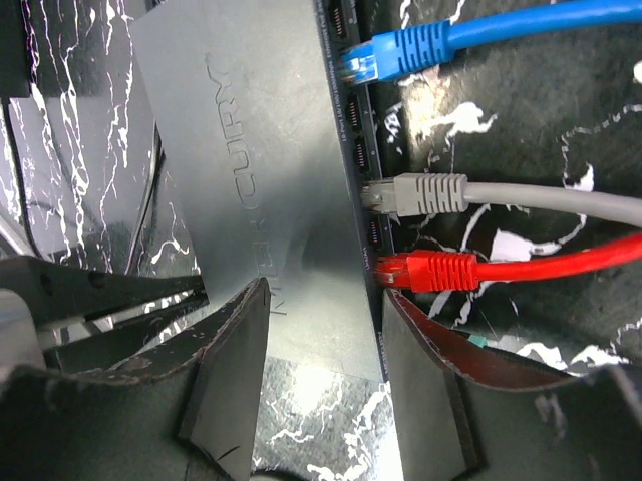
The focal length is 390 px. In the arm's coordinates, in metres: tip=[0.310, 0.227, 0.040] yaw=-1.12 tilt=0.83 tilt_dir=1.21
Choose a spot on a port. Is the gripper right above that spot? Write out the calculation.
Port: at (353, 115)
Where the gripper would land: (326, 292)
Gap right in the image ~ 0.006 m
Gap up in the image ~ 0.065 m
Image right, in the arm's axes = (cos(yaw), sin(yaw)) = (cos(-1.12), sin(-1.12)) = (0.436, -0.900)
Image up, in the arm's axes = (-sin(yaw), cos(yaw)) = (0.900, 0.436)
Move = gap right * image right + gap up * image up = 0.006 * (0.436, -0.900) + 0.065 * (0.900, 0.436) = (0.061, 0.023) m
Goal = tip + move = (0.310, 0.227) + (0.061, 0.023) = (0.371, 0.250) m
Distance to move = sqrt(0.061**2 + 0.023**2) = 0.065 m
Lined up (within 0.02 m)? 0.065 >= 0.02, so no
